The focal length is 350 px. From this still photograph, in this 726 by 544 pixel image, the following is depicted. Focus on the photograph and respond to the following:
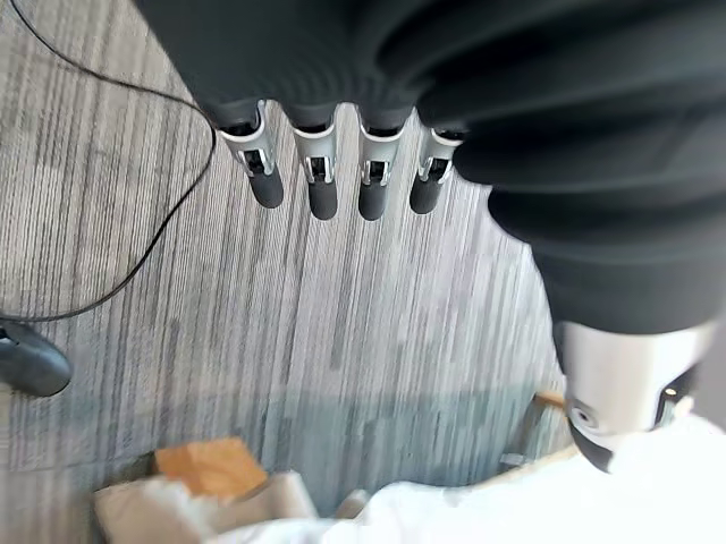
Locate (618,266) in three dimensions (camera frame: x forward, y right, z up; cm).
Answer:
(7.7, 5.4, 0.6)

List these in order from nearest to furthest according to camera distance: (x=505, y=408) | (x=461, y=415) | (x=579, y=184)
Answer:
(x=579, y=184) → (x=461, y=415) → (x=505, y=408)

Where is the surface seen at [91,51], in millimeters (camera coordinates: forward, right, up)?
(521, -413, 357)

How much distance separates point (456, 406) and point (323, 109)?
112.6 centimetres

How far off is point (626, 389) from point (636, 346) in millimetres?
23

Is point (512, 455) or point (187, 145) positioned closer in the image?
point (187, 145)

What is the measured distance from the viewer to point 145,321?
1.984 feet

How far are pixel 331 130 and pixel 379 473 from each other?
38.85 inches

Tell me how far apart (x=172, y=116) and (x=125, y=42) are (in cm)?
11.5

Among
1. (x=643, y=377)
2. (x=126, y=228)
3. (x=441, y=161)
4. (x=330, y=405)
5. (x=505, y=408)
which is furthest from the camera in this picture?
(x=505, y=408)

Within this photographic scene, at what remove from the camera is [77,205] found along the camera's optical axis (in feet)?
1.75

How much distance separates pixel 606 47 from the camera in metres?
0.05

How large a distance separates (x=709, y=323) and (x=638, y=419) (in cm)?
4.7

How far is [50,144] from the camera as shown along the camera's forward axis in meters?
0.51

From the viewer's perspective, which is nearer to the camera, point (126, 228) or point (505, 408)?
point (126, 228)

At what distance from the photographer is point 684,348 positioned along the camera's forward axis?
0.10 meters

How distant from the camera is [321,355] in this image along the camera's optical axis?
31.98 inches

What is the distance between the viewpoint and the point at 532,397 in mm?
1364

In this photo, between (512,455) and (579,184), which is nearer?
(579,184)

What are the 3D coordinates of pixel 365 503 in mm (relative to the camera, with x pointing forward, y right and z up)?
(417, -6, -248)

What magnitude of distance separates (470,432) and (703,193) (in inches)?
48.46

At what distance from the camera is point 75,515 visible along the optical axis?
573 mm

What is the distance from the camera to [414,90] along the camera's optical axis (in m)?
0.07
